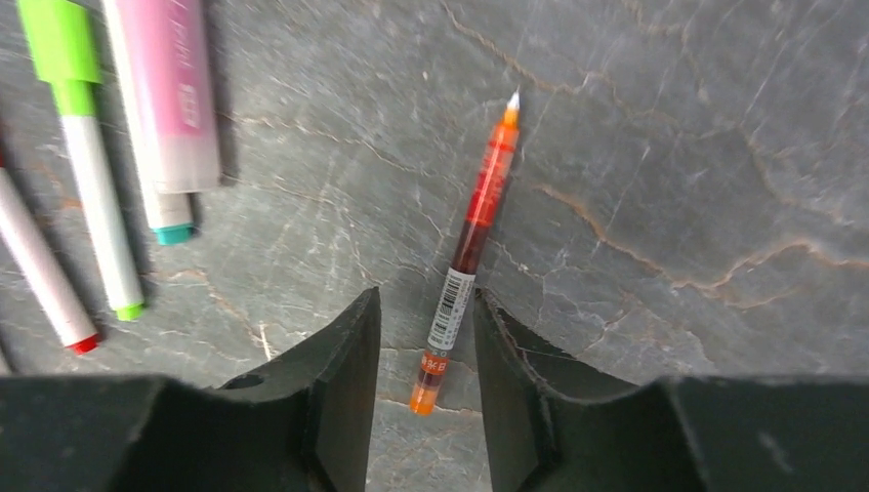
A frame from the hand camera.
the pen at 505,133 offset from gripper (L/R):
2.6 cm to the right
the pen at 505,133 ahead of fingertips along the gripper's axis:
4.1 cm
